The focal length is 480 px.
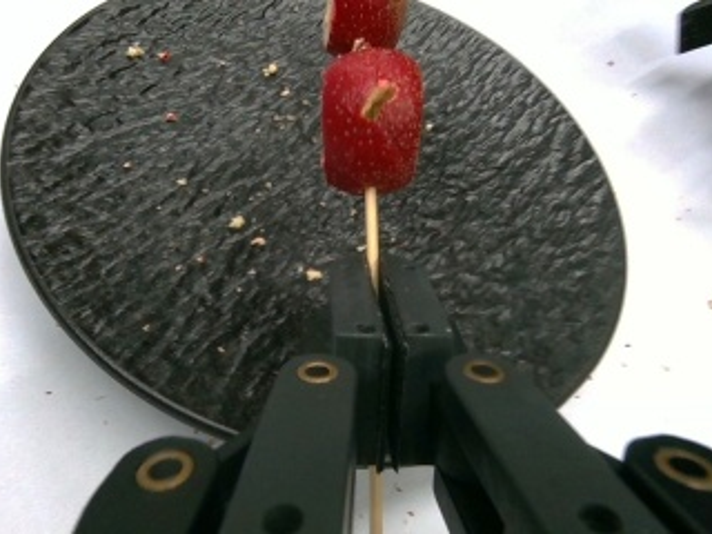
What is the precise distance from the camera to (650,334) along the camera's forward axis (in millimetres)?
189

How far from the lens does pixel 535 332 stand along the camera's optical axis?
15.2cm

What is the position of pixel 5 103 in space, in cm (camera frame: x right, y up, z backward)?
(-12.5, 5.8, -16.3)

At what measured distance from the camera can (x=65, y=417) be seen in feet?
0.390

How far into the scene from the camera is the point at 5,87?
166 millimetres

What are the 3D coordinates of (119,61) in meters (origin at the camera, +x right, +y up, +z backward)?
(-0.083, 0.072, -0.163)

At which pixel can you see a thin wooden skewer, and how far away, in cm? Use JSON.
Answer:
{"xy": [372, 241], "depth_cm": 10.3}

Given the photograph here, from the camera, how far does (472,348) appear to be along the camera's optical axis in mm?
146

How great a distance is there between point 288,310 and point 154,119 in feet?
0.269

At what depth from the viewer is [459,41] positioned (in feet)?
0.729

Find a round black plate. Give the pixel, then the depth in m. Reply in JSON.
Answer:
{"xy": [139, 212], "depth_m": 0.139}

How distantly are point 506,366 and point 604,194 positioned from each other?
142 mm

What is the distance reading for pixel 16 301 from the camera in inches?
5.11

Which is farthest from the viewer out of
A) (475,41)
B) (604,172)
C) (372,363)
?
(475,41)

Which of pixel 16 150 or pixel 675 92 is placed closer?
pixel 16 150

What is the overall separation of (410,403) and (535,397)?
2.0 cm

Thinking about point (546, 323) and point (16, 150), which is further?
point (546, 323)

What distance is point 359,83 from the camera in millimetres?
94

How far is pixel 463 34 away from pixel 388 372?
0.193 m
